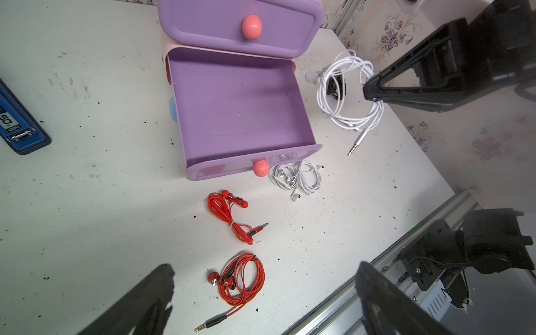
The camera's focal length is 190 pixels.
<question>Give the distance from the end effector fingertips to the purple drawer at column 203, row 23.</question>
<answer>9.6 inches from the fingertips.</answer>
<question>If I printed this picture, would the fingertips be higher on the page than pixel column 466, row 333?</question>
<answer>Yes.</answer>
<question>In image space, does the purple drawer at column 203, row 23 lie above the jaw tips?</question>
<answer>Yes.</answer>
